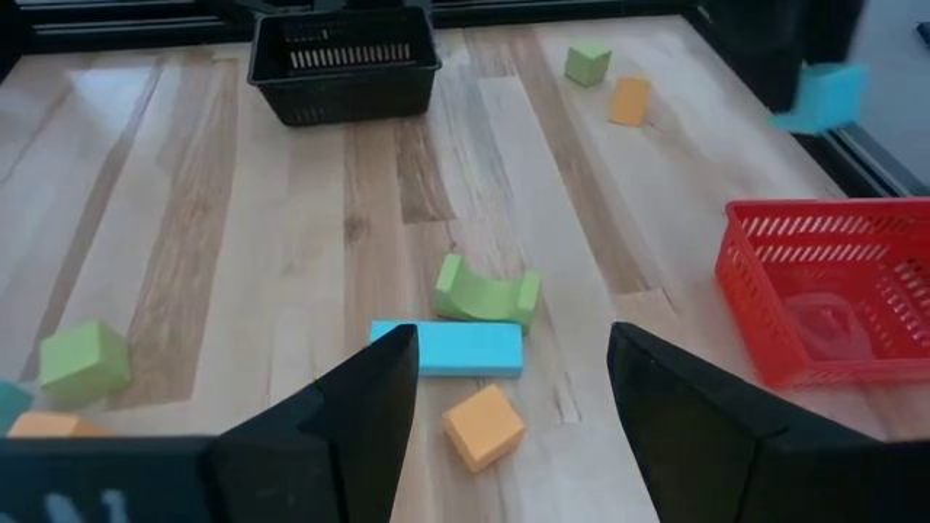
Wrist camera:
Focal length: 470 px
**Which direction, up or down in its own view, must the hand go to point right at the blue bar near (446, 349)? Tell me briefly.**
Looks like down.

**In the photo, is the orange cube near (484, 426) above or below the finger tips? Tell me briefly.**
The orange cube near (484, 426) appears below the finger tips in the photo.

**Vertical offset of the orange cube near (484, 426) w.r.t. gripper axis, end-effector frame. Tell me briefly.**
Looks like 3.8 in down.

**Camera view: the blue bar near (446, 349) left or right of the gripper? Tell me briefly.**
Left, no doubt.

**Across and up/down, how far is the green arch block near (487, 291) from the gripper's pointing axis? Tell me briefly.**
The gripper should go 0.1 in left and 2.6 in down.

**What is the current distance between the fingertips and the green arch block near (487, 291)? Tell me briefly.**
Roughly 7.7 in.

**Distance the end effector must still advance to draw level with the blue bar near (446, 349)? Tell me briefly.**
5.4 in in the pointing direction.

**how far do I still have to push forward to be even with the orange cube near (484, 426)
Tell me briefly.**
About 3.5 in along the axis.

